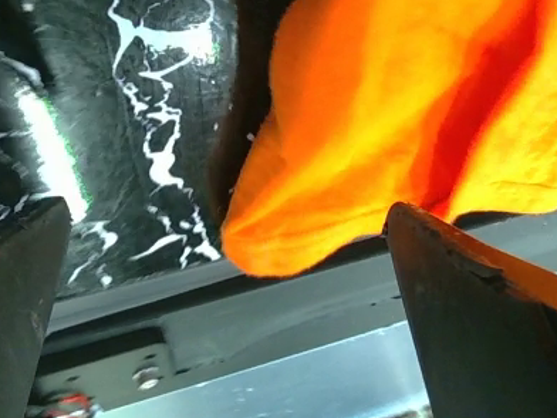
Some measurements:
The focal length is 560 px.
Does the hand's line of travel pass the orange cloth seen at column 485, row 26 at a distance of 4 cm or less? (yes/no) no
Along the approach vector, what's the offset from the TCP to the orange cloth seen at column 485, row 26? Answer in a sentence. The axial distance from the jaws to the orange cloth seen at column 485, row 26 is 2.0 in.
